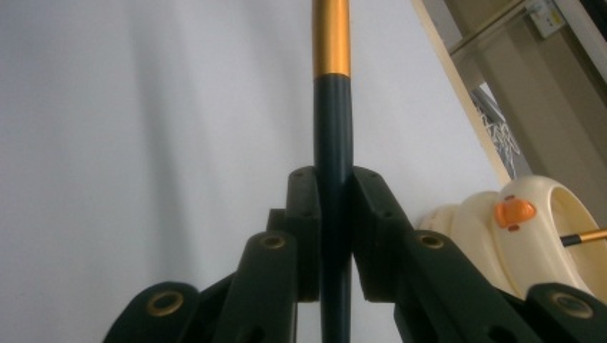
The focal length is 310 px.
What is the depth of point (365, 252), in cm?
7.8
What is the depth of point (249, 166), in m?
0.20
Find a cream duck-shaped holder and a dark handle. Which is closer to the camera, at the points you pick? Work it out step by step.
Cream duck-shaped holder: at (526, 240), depth ≈ 17.9 cm
Dark handle: at (334, 165), depth ≈ 8.9 cm
Compare the depths: 8.9 < 17.9
Answer: dark handle
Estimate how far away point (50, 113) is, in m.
0.15
